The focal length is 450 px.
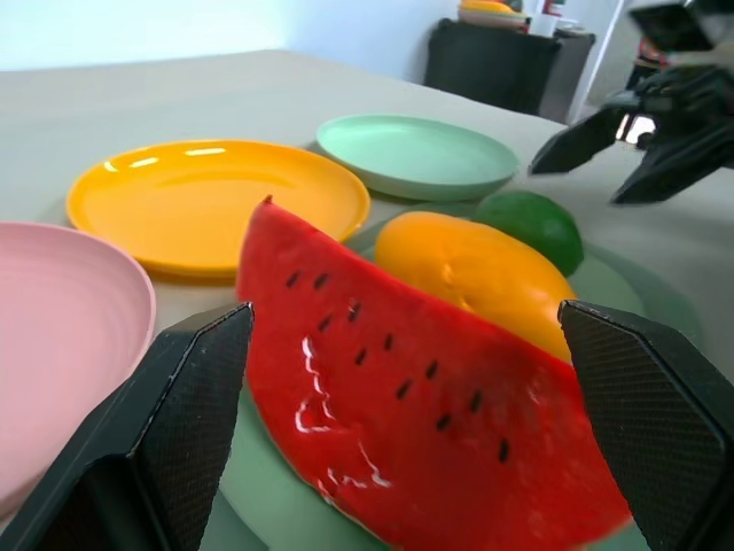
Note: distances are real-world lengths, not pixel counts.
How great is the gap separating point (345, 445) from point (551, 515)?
0.195 feet

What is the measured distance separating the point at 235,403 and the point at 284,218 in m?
0.101

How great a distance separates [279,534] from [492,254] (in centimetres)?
14.1

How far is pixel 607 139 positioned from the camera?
0.301 metres

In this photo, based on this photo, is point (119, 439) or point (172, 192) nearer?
point (119, 439)

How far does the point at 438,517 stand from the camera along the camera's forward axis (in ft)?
0.379

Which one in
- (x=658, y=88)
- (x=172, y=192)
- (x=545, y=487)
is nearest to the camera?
(x=545, y=487)

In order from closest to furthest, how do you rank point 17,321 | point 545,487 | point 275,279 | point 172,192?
point 545,487, point 275,279, point 17,321, point 172,192

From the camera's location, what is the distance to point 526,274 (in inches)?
7.84

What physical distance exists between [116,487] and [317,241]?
117mm

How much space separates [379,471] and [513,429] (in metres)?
0.043

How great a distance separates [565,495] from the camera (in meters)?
0.099

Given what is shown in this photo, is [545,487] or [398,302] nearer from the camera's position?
[545,487]

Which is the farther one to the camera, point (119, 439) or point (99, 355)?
point (99, 355)

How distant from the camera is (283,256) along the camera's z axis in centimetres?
17.3

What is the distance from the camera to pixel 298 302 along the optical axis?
163 mm

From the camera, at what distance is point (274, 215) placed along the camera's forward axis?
0.181m

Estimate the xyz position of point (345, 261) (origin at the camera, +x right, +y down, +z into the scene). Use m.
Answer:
(-0.007, -0.005, 0.155)

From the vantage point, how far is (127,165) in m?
0.343

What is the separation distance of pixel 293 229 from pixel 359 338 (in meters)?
0.055

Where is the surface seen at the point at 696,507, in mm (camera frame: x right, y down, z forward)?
(44, 31, 60)

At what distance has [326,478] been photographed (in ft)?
0.450

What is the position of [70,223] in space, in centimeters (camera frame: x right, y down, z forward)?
(-19.7, -3.6, 29.8)
